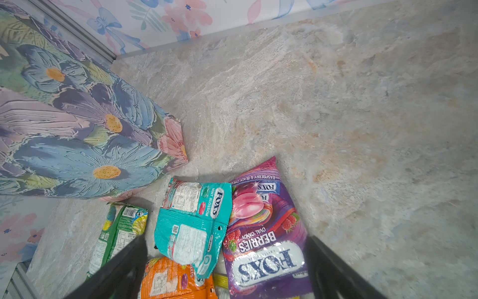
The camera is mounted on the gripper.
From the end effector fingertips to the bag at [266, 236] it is 15cm.
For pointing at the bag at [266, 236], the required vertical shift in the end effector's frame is down.
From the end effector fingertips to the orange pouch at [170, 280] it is 24cm.
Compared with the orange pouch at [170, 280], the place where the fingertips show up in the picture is higher.
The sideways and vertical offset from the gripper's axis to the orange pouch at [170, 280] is 9cm to the left and 21cm down.
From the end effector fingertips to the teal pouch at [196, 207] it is 19cm.
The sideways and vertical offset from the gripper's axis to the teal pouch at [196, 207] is 5cm to the left and 11cm down.
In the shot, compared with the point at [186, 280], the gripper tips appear higher.
